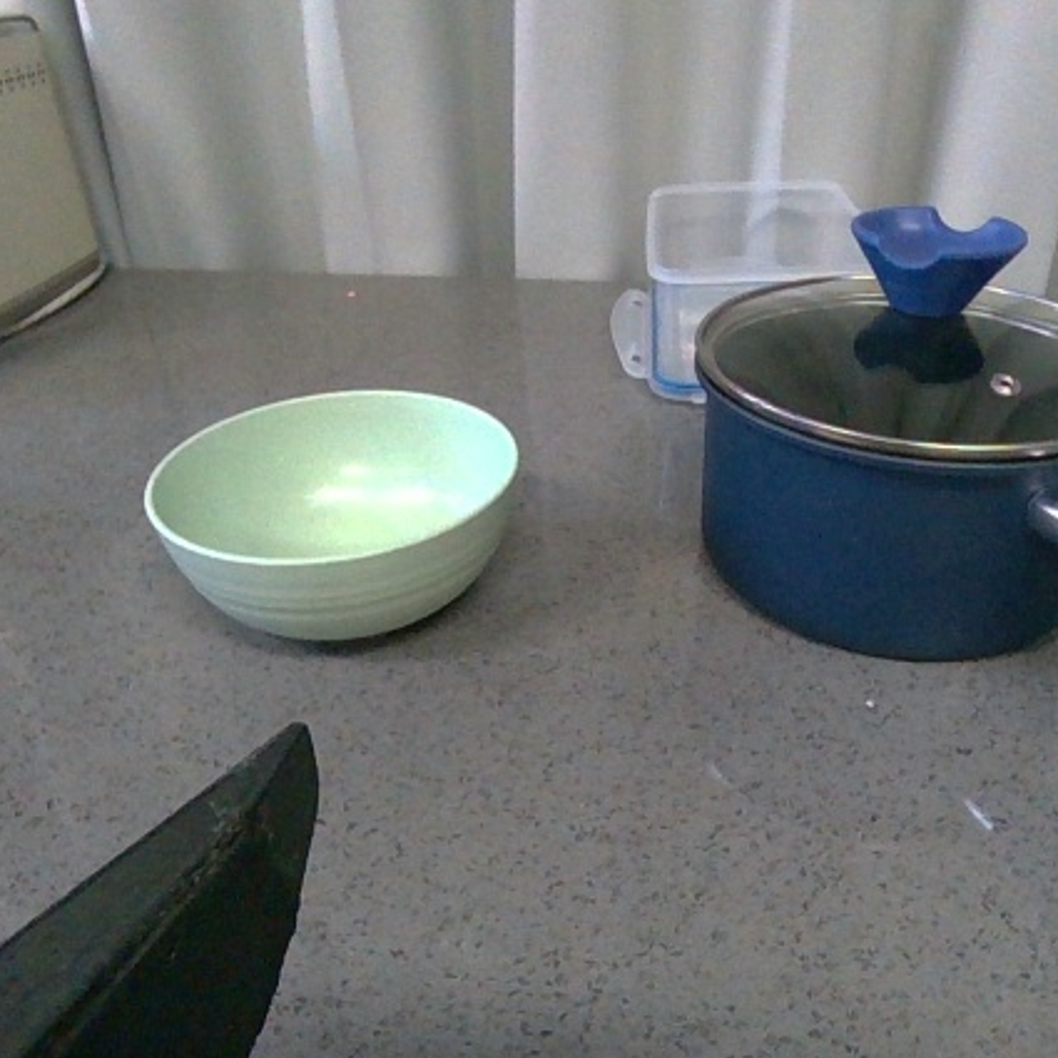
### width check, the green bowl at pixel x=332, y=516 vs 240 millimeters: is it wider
No.

